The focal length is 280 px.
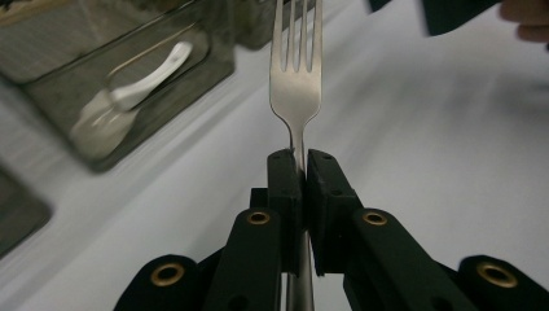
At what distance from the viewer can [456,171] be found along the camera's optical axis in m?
0.20

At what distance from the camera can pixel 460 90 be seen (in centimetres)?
25.7

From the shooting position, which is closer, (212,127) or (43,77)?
(43,77)

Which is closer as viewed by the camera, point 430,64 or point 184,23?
point 184,23

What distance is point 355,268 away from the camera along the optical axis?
0.235ft

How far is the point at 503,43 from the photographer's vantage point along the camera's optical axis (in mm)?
305

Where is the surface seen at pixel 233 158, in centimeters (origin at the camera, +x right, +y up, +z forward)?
(-2.9, -0.2, 20.1)

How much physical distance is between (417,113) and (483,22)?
0.20m

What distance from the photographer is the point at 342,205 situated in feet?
0.25

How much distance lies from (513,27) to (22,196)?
480mm

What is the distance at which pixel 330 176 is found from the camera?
8.6cm

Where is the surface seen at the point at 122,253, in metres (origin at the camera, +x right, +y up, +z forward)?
(-0.087, -0.055, 0.159)

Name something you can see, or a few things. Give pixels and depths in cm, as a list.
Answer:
- fork [295,84]: 13.2 cm

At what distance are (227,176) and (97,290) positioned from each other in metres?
0.10

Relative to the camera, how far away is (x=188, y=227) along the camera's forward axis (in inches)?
6.70

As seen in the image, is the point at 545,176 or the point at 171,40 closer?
the point at 171,40

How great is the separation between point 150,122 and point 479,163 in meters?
0.24

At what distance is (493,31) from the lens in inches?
12.55
